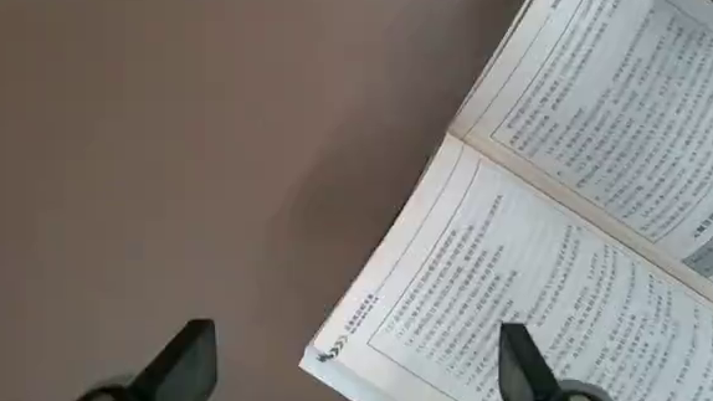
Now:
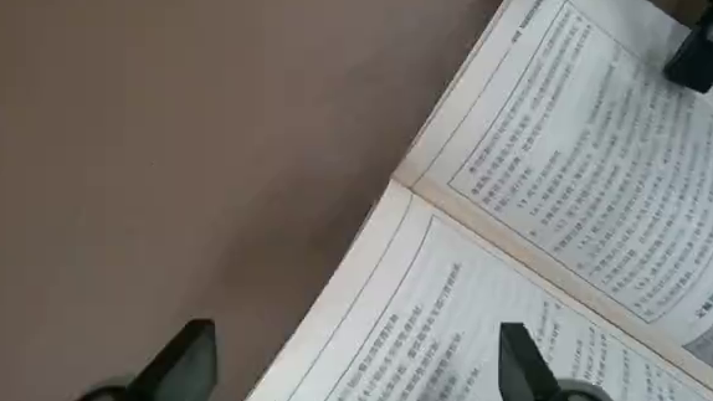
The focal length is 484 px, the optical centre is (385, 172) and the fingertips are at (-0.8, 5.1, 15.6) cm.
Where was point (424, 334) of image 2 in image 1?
[476, 245]
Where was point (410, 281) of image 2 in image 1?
[464, 207]
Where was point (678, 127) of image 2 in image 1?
[700, 76]
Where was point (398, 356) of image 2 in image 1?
[456, 261]
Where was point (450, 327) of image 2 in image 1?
[495, 240]
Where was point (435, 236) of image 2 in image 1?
[481, 176]
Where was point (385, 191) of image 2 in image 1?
[442, 143]
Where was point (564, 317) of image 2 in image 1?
[584, 237]
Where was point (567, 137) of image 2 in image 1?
[591, 96]
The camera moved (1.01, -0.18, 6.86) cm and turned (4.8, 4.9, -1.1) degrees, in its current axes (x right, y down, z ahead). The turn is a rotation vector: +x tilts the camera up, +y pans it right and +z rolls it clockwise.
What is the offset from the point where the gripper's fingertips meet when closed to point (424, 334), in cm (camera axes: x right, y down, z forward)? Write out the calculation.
Match in image 1: (476, 245)
Lens distortion: small
Without the rotation = (476, 245) rotated by (-4.8, -4.9, 1.1) degrees = (433, 287)
Disparity in y = 287 - 334 = -47 px
Pixels from centre = 287 - 172 = 115 px
Depth = (focal length * move down - pixels from centre * move ahead) / disparity = (484 * (-0.18) - 115 * 6.86) / (-47) = (-87.12 - 788.9) / (-47) = -876.02 / (-47) = 18.6 cm
Right of the camera = (x - centre x) * depth / focal length = (424 - 385) * 18.6 / 484 = 1.5 cm
Down from the camera = (y - centre y) * depth / focal length = (334 - 172) * 18.6 / 484 = 6.2 cm
From the fingertips = (right, down, depth) - fingertips = (1.5, 6.2, 18.6) - (-0.8, 5.1, 15.6) = (2.3, 1.1, 3.0) cm
If I closed now, would that point be between the fingertips? no
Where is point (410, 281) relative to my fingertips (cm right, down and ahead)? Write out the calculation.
Match in image 1: (464, 207)
Lens distortion: small
Without the rotation = (464, 207) rotated by (-4.8, -4.9, 1.1) degrees = (421, 249)
Disparity in y = 249 - 281 = -32 px
Pixels from centre = 249 - 172 = 77 px
Depth = (focal length * move down - pixels from centre * move ahead) / disparity = (484 * (-0.18) - 77 * 6.86) / (-32) = (-87.12 - 528.22) / (-32) = -615.34 / (-32) = 19.2 cm
Right of the camera = (x - centre x) * depth / focal length = (410 - 385) * 19.2 / 484 = 1.0 cm
Down from the camera = (y - centre y) * depth / focal length = (281 - 172) * 19.2 / 484 = 4.3 cm
From the fingertips = (right, down, depth) - fingertips = (1.0, 4.3, 19.2) - (-0.8, 5.1, 15.6) = (1.8, -0.8, 3.6) cm
If I closed now, would that point be between the fingertips? no
